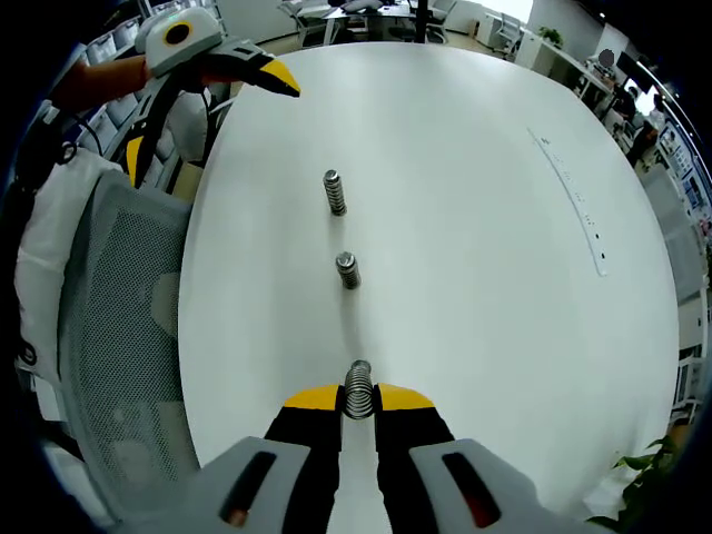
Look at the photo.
[request] I'd like to know which is nearer the camera: point 283,174 or point 451,315. Answer in a sentence.
[reply] Point 451,315 is closer.
[request] is point 175,181 further away than 20 inches from cam
Return a boolean.
[reply] true
[request] depth of point 309,354
Measure in inches. Tell me briefly.
[reply] Close to 7.9 inches.
[request] Which one is more distant from the lens: point 534,129 or point 467,254? Answer in a sentence.
[reply] It's point 534,129.
[request] Please tell me the depth of point 204,357 as seen from the camera. Measure in inches. Tell me briefly.
[reply] Roughly 7.9 inches from the viewpoint.
[request] Tell me the distance between point 451,315 and point 534,129. Measure in inches. Tell me briefly.
[reply] Approximately 16.2 inches.
[request] How far would I have to move to get from point 204,357 to point 175,181 in a straight line in inches? Tell me briefly.
[reply] Just about 70.8 inches.
[request] Find the real distance, not the image one, between point 467,254 and point 309,354. Measure in inches. Tell me briefly.
[reply] Straight line: 7.2 inches.
